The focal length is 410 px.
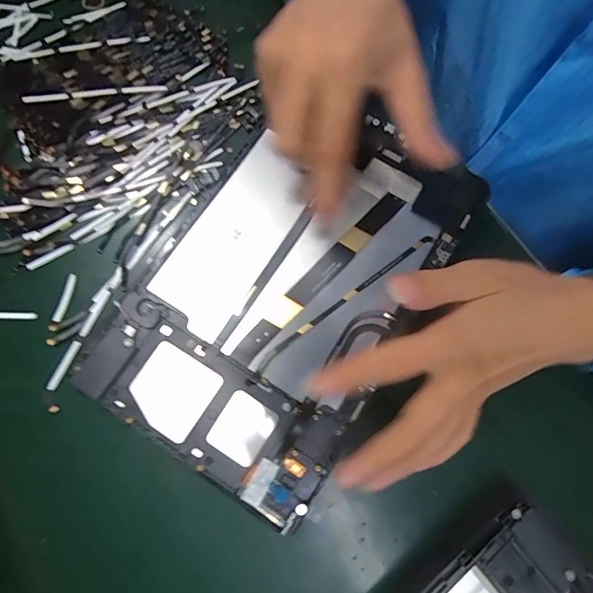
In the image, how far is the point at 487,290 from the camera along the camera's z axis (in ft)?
0.688

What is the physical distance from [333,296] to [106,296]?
147mm

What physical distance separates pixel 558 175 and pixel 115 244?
31.0 centimetres

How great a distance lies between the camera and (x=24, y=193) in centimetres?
28.2

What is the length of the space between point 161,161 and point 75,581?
0.861ft

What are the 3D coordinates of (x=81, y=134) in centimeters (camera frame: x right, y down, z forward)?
(-15.2, -11.5, 29.0)

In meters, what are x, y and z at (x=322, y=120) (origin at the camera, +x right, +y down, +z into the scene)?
(0.013, -0.087, 0.201)

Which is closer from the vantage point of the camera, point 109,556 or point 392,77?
point 392,77

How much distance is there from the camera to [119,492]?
0.242 metres

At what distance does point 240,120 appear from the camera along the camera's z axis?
296mm

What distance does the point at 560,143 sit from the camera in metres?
0.261

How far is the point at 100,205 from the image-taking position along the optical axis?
0.921 feet

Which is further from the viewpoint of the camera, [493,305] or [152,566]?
[152,566]

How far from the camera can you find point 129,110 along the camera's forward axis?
296 millimetres

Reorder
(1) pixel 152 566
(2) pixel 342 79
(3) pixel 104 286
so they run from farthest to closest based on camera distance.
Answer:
(3) pixel 104 286 > (1) pixel 152 566 > (2) pixel 342 79

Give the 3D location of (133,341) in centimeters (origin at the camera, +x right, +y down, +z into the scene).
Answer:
(-9.2, 2.6, 23.1)

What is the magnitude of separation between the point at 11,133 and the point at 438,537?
0.388 meters

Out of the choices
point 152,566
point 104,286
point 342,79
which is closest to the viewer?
point 342,79

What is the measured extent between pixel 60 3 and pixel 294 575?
443 mm

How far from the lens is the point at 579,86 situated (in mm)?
235

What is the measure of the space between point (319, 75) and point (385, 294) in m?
0.123

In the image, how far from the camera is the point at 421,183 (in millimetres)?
263

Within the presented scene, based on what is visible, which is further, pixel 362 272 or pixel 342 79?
pixel 362 272
